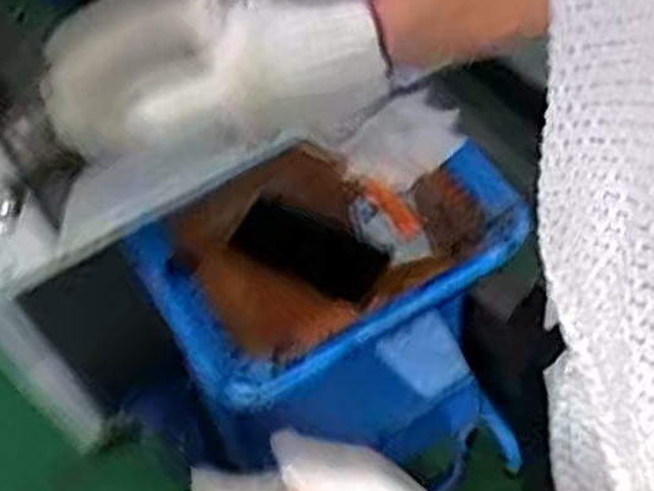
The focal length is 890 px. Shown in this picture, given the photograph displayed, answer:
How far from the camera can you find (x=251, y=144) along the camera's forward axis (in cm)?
67.6

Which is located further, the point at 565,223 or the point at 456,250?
the point at 456,250

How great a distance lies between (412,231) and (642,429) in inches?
22.77

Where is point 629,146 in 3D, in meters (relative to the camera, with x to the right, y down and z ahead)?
(0.113, -0.037, 0.333)

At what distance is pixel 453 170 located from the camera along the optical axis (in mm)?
929

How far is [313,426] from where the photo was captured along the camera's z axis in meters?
1.195

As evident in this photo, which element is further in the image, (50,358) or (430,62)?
(50,358)

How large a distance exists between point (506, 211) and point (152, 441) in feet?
2.872

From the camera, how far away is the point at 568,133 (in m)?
0.363

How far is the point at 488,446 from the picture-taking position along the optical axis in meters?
1.326

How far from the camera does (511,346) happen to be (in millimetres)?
1314

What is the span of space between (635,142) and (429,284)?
0.572 meters

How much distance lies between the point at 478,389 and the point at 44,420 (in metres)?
0.644

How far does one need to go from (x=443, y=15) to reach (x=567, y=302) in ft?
0.580

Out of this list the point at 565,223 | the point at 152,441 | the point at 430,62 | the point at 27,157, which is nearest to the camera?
the point at 565,223

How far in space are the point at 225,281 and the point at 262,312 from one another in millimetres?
54

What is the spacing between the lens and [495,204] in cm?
91.3

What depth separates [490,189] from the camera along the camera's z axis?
0.919 m

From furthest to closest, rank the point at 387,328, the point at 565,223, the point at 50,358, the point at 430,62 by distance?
the point at 50,358
the point at 387,328
the point at 430,62
the point at 565,223

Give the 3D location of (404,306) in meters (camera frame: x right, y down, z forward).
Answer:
(0.078, 0.061, 0.894)

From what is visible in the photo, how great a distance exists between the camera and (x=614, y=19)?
311 millimetres

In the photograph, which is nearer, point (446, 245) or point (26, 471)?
point (446, 245)

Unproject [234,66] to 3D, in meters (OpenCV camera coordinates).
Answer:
(-0.047, -0.090, 0.450)
